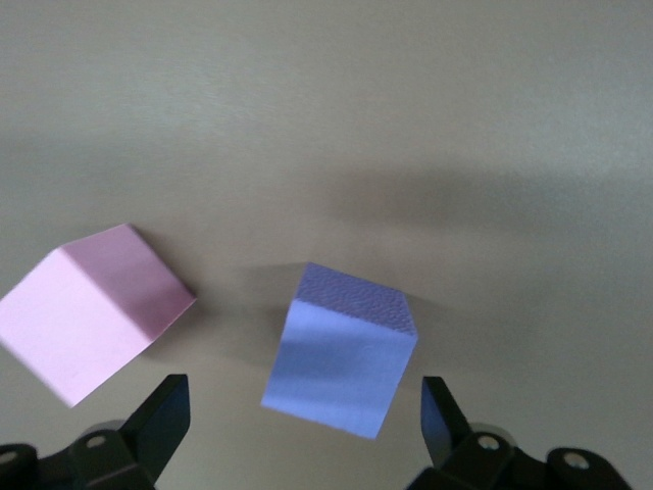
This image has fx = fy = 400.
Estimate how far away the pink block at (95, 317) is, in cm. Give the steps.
Actual span ≈ 6.1 cm
Opposite edges: (43, 259), (133, 358)
Apparent span = sqrt((133 - 43)^2 + (358 - 259)^2) = 134 px
Distance from the camera = focal length * actual span / apparent span = 400 * 6.1 / 134 = 18.2 cm
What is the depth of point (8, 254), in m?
0.243
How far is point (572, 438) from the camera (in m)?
0.258
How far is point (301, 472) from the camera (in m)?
0.274
